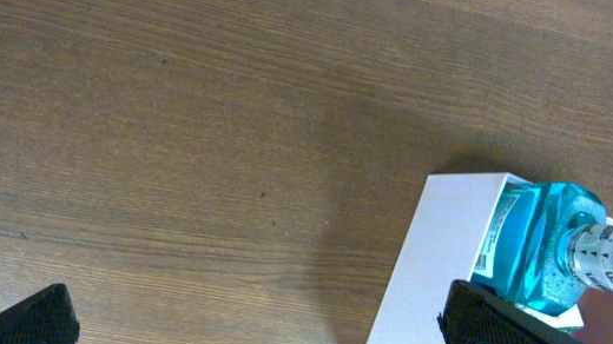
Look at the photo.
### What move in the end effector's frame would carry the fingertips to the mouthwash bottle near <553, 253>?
Move 0.159 m to the right, 0.061 m down and 0.095 m forward.

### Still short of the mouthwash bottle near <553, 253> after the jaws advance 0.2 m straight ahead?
No

